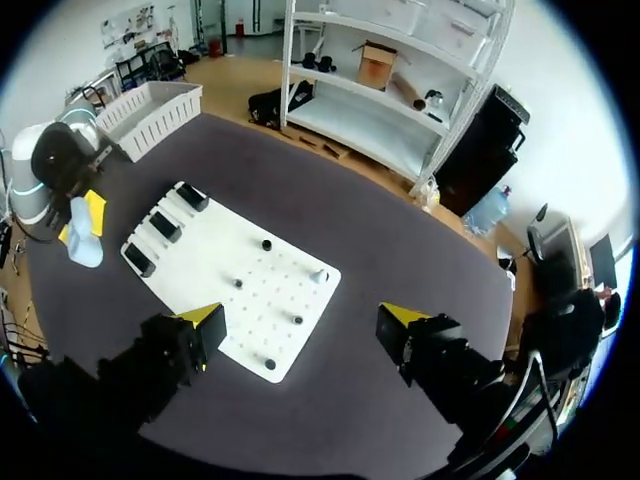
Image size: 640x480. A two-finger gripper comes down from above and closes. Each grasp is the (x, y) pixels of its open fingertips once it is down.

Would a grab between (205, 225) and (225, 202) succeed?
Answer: No

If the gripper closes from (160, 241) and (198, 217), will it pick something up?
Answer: No

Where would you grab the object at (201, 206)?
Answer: [[185, 211], [203, 190]]

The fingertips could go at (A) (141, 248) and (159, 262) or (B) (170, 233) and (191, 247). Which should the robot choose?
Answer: B

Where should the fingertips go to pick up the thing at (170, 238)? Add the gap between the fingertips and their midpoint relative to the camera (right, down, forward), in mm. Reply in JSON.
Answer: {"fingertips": [[173, 261], [186, 221]], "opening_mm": 60, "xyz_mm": [-171, 10, 246]}

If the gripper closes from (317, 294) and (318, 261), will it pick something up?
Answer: Yes

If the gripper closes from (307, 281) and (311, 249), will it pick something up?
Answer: No

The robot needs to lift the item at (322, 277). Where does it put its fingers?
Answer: [[319, 264], [321, 291]]

